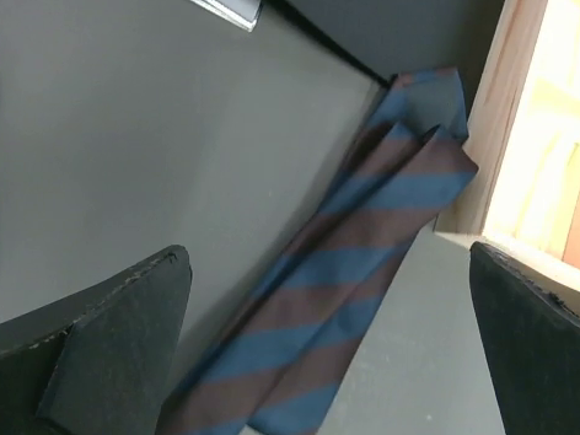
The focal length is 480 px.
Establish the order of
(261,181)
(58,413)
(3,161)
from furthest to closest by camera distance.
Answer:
(261,181)
(3,161)
(58,413)

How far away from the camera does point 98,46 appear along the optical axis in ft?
0.84

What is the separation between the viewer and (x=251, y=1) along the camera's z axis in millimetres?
272

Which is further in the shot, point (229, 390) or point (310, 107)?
point (310, 107)

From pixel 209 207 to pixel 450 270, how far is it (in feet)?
0.55

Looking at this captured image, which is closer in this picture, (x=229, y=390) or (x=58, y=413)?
(x=58, y=413)

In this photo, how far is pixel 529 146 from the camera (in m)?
0.33

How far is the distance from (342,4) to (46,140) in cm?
17.4

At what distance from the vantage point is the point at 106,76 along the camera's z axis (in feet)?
0.85

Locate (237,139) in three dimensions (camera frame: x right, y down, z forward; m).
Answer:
(-0.030, -0.045, 0.279)

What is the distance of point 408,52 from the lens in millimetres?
293

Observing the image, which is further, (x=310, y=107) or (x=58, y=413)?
(x=310, y=107)

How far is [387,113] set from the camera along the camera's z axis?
297 mm

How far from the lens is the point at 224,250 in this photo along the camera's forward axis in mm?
276

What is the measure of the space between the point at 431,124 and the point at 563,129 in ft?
0.37

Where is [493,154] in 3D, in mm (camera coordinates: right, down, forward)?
(125, -39, 286)

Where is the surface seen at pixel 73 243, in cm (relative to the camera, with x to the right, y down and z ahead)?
(-11.0, 1.3, 25.3)

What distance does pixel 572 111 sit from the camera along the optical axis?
31.1 cm

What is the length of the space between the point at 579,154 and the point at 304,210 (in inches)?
8.76

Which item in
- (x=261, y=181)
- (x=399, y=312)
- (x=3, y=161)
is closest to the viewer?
(x=3, y=161)

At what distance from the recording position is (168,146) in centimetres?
26.7

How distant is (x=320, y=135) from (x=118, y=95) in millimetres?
116

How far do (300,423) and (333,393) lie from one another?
2.4 centimetres
